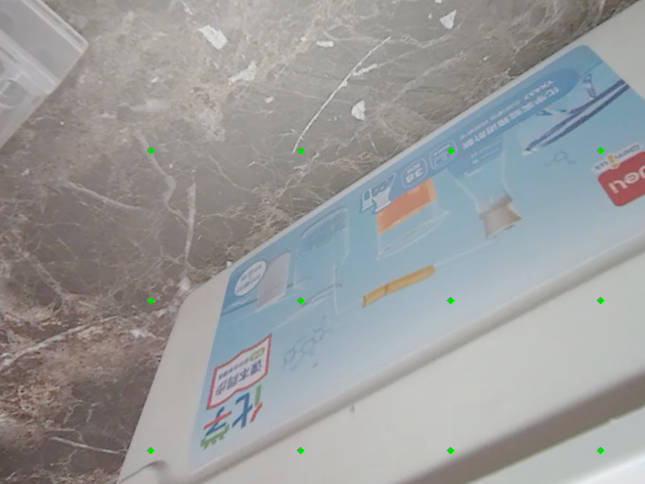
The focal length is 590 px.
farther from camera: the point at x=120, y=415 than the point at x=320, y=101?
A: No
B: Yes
B

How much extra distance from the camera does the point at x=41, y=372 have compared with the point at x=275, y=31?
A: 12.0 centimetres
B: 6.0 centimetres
A

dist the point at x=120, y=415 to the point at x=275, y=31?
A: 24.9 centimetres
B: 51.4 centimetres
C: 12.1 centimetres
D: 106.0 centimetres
A

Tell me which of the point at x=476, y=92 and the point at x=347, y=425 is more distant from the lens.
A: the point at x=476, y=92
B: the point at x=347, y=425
A

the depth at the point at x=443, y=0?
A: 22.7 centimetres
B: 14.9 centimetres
A

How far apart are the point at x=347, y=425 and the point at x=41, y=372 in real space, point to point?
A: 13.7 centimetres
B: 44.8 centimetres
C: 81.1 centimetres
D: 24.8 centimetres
D

